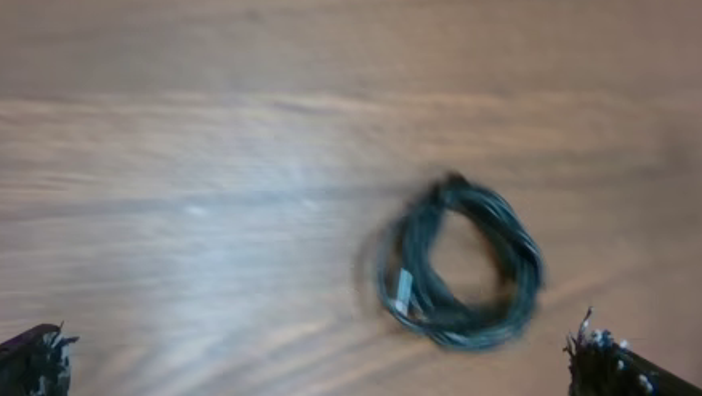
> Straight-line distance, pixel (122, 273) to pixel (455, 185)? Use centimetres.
around 24.6 centimetres
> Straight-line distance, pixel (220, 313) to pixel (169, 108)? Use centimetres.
around 14.2 centimetres
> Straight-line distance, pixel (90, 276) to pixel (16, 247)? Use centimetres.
around 4.5 centimetres
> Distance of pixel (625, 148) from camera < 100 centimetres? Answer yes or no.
yes
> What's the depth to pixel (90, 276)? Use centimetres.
around 30.9 centimetres
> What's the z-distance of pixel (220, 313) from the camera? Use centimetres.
around 33.3 centimetres
